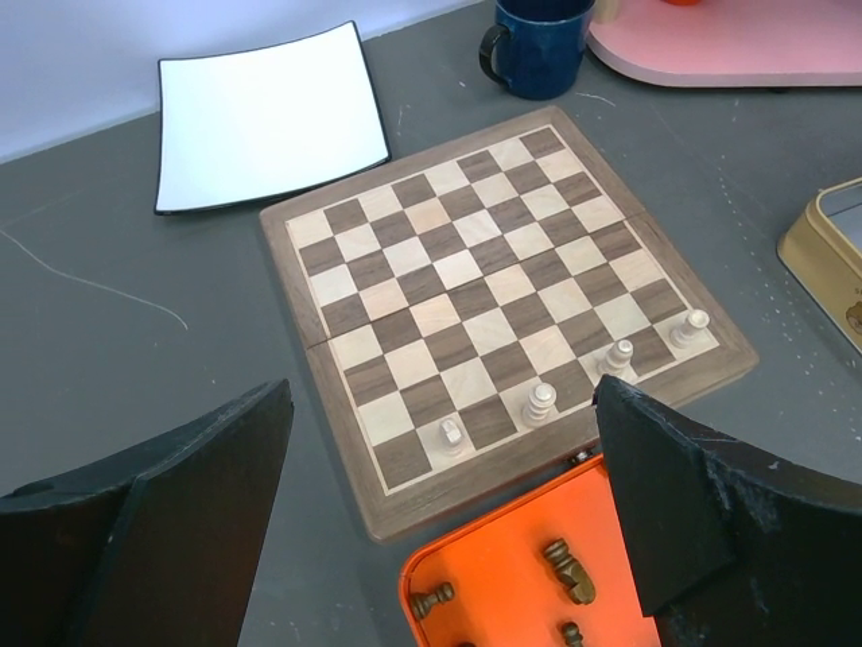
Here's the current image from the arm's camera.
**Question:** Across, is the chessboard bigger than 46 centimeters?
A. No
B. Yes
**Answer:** A. No

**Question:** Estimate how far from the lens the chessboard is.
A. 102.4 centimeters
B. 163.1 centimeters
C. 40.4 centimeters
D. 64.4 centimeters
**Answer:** C. 40.4 centimeters

